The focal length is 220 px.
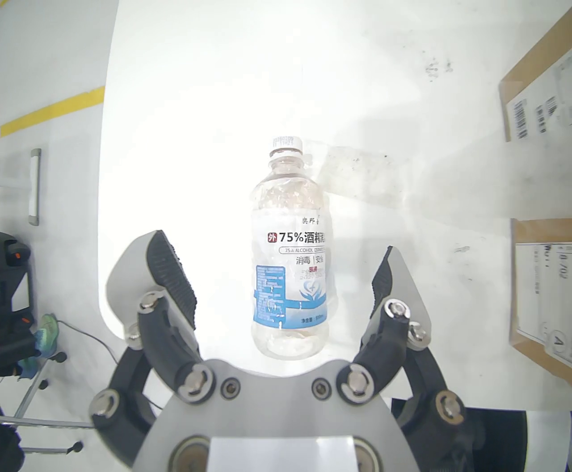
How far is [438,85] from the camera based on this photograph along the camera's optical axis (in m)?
0.18

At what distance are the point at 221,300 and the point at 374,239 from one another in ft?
0.58

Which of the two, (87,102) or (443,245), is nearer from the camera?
(443,245)

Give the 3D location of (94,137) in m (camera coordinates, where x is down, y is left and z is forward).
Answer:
(-0.534, 0.978, 1.069)

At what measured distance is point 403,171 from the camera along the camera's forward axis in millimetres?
193

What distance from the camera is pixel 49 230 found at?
117.8cm

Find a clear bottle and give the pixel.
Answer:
[290, 251]

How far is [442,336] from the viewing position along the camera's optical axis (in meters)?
0.19

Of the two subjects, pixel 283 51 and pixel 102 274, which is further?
pixel 102 274

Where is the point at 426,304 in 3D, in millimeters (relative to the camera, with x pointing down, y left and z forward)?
(61, -137, 191)

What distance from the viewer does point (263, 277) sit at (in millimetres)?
162

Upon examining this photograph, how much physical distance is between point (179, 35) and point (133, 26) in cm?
9.2

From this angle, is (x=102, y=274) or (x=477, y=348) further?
(x=102, y=274)

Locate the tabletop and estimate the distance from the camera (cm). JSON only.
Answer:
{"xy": [269, 90], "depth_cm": 22.3}

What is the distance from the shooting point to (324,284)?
0.557 ft

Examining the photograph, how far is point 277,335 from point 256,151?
182 millimetres

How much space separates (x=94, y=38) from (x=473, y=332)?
6.370 feet

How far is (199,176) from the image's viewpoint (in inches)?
9.75

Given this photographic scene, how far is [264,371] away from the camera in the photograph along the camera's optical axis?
23.6cm
